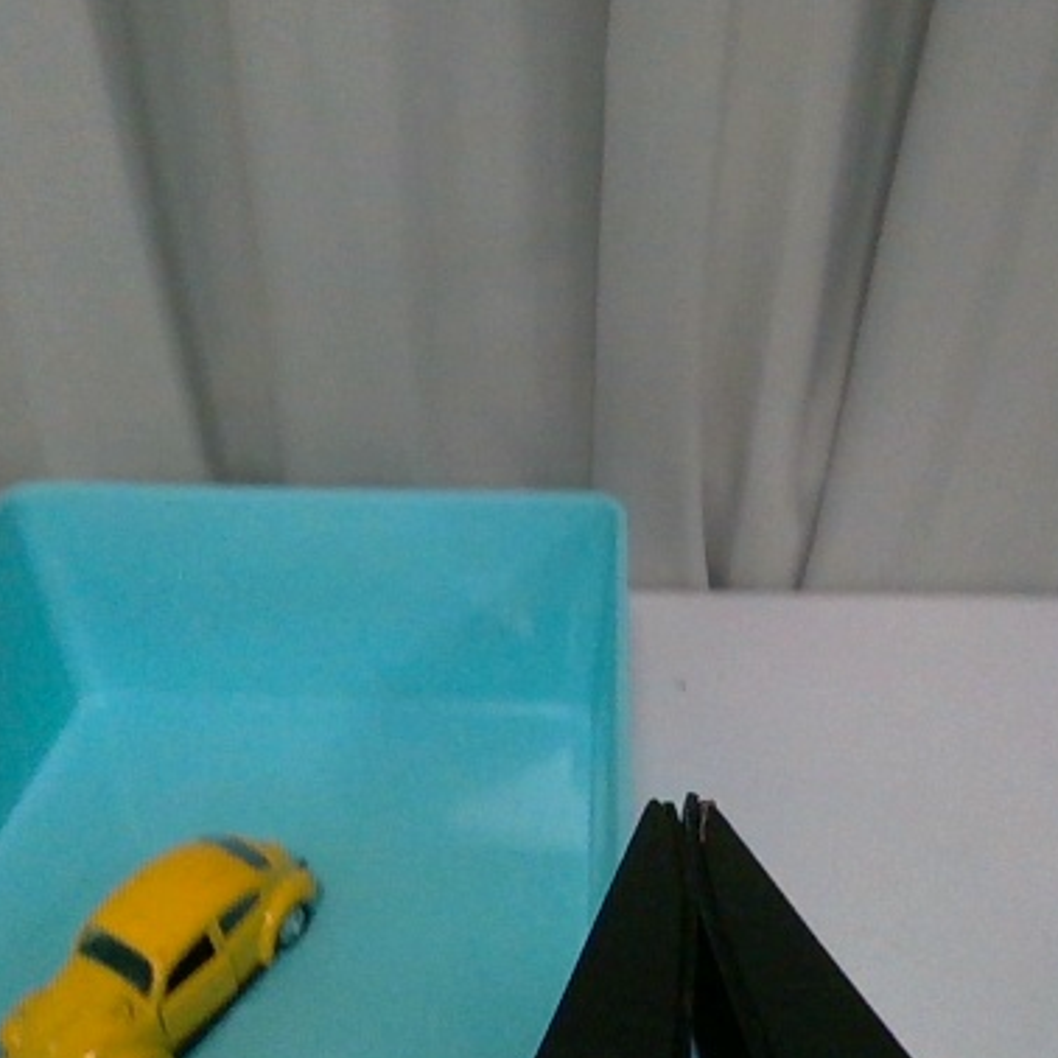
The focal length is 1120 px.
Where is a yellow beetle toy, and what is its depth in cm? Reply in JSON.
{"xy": [160, 981], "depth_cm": 31.3}
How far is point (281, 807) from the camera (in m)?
0.425
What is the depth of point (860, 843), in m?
0.425
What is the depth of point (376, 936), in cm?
37.5
